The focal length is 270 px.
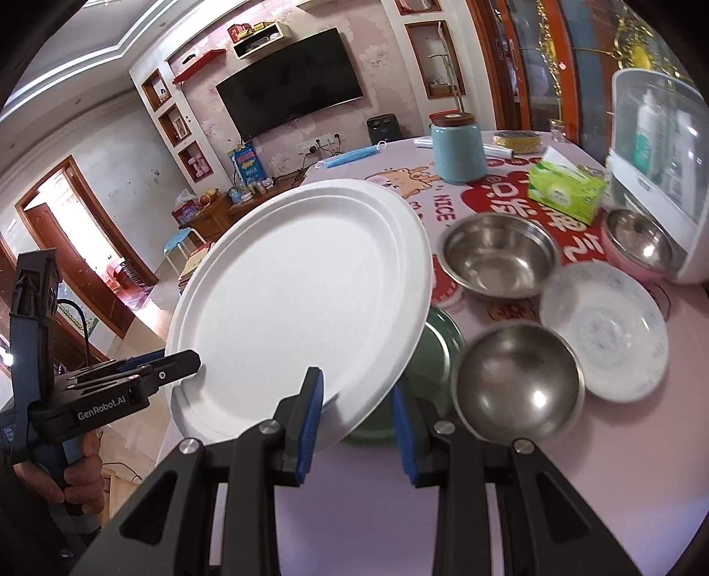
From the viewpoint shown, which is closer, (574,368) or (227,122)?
(574,368)

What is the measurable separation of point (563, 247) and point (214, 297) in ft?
1.39

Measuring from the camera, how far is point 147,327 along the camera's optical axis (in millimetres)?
2158

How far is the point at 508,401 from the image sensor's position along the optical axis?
0.594 feet

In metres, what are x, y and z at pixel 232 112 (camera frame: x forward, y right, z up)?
(1.636, -1.018, 1.569)

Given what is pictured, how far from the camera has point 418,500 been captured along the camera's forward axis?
0.569 ft

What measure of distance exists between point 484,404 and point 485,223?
225mm

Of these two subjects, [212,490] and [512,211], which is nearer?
[212,490]

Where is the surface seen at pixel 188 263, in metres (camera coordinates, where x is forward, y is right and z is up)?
(1.116, -0.809, 0.198)

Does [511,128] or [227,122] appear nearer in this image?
[511,128]

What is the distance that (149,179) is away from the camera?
2388 millimetres

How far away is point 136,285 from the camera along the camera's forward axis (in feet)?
8.77

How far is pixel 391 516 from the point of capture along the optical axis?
0.17 metres

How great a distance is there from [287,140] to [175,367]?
2.24 m

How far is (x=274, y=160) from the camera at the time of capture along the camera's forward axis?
79.62 inches

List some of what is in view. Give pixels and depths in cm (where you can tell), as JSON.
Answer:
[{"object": "green tissue pack", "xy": [567, 191], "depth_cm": 29.2}, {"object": "white patterned plate", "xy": [607, 328]}, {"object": "pink bowl", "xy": [638, 244]}, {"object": "green plate", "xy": [430, 355], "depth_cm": 25.3}, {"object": "teal canister", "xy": [457, 151], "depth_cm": 42.4}, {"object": "white appliance", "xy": [656, 155]}]

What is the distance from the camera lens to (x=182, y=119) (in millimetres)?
1625

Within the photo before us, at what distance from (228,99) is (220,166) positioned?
0.64 meters
